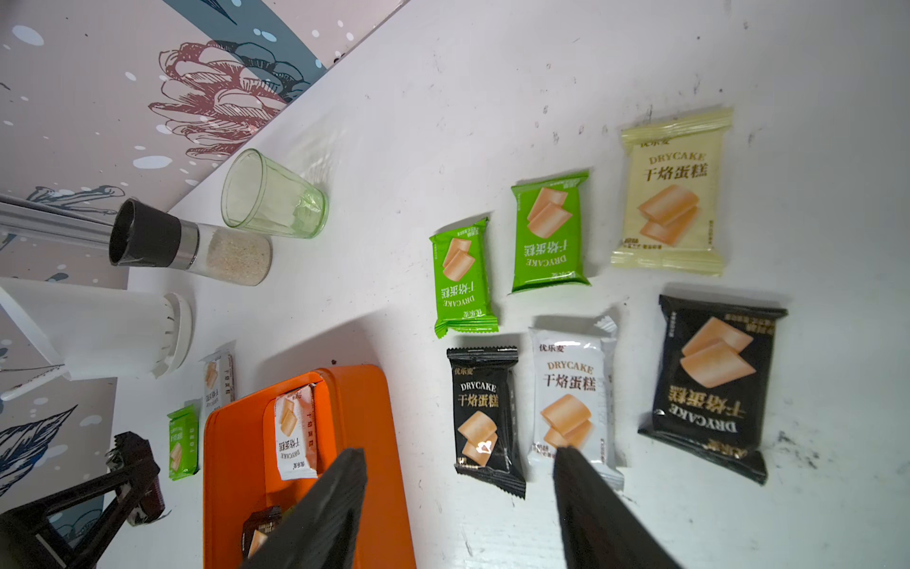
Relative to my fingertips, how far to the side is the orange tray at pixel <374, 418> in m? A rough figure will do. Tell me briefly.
0.07 m to the left, approximately.
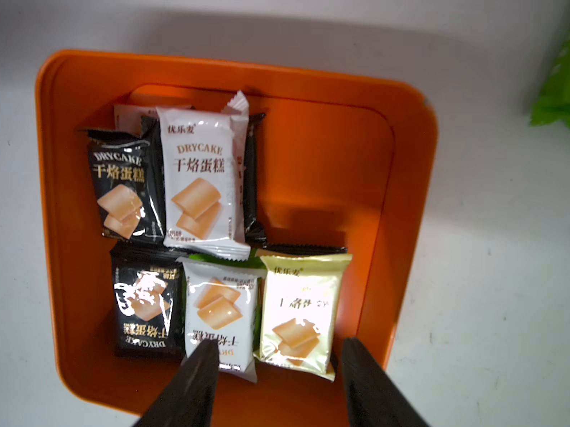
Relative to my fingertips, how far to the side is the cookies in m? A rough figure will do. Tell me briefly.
0.04 m to the left, approximately.
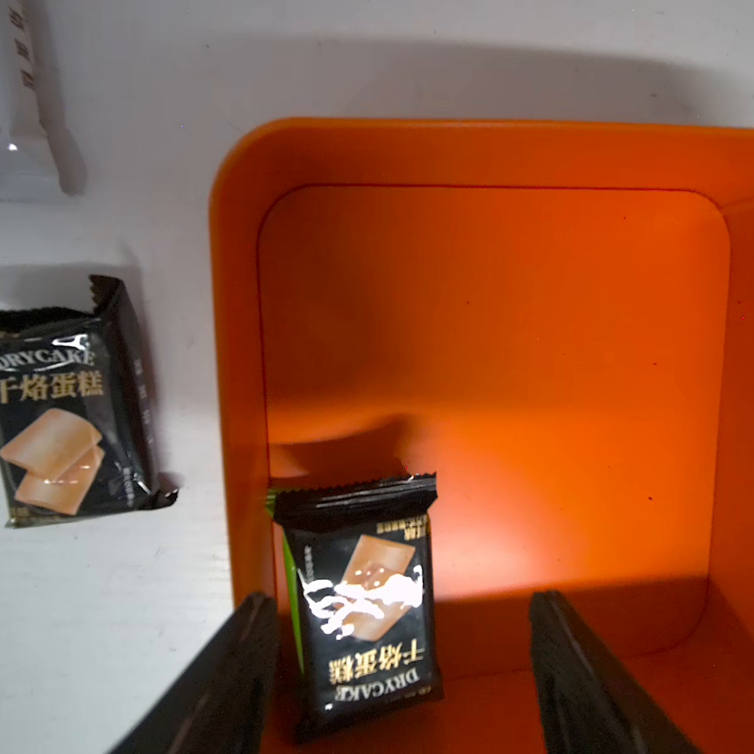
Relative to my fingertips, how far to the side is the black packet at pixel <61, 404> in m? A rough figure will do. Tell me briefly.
0.11 m to the left, approximately.
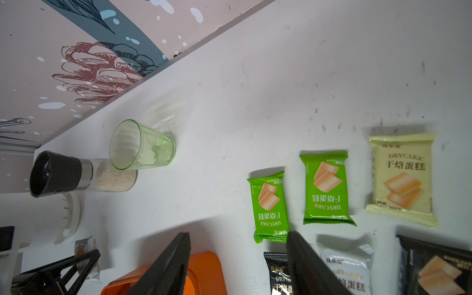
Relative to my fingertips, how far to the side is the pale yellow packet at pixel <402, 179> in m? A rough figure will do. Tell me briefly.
0.17 m to the right, approximately.
